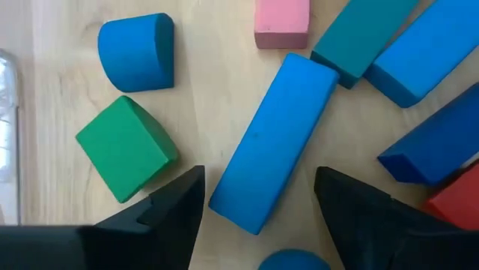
The in-plane displacement between the gripper axis and the green block at (126, 146) amounts to 6 cm left and 2 cm up.
The tool-frame vertical offset from the gripper line to the pink block at (282, 21) comes out to 7 cm up.
The gap between the jaw tips and the long blue bar at (273, 139) is about 2 cm.
The gap from the gripper tips to the teal bar at (359, 34) is around 7 cm.
To be level with the pink block at (282, 21), the gripper must still advance 2 cm.
